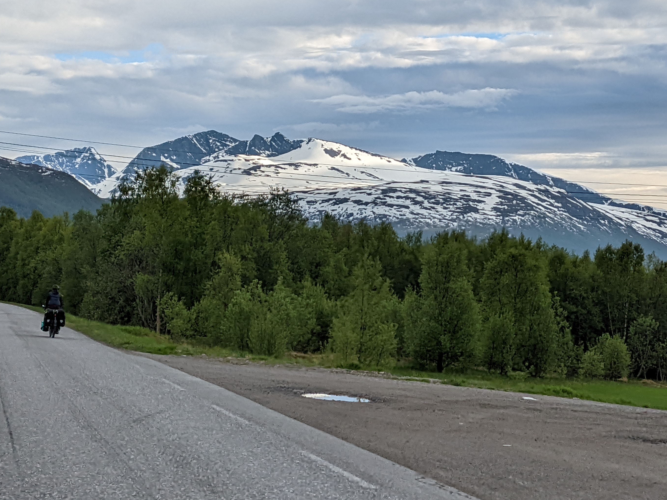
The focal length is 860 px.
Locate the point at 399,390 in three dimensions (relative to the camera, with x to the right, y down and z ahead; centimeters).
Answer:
(191, 402, 2460)

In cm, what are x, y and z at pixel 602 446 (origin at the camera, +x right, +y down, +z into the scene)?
(463, 339, 1472)

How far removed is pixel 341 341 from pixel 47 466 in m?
43.4

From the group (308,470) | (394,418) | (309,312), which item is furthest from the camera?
(309,312)

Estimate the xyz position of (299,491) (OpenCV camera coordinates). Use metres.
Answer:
(-0.38, 2.68, 9.63)

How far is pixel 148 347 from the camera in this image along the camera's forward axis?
123 ft

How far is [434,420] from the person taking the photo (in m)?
17.5

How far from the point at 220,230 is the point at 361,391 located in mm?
51277

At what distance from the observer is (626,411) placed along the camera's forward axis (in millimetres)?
23247

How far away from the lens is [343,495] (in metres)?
9.54

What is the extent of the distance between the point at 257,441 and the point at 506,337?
57.1 meters

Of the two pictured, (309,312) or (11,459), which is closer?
(11,459)

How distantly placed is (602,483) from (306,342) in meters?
59.9

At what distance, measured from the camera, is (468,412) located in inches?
754

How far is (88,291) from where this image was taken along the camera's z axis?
7325 centimetres

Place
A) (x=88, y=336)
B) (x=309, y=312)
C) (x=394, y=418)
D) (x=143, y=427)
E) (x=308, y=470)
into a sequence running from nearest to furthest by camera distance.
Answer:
1. (x=308, y=470)
2. (x=143, y=427)
3. (x=394, y=418)
4. (x=88, y=336)
5. (x=309, y=312)

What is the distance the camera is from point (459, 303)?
62.7 meters

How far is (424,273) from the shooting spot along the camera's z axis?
63272mm

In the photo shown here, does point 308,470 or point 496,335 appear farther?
point 496,335

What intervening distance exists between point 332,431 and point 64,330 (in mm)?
35050

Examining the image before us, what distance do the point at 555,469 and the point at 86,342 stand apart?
91.7 feet

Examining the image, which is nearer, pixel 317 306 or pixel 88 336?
pixel 88 336

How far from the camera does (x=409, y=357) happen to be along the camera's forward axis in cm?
6527
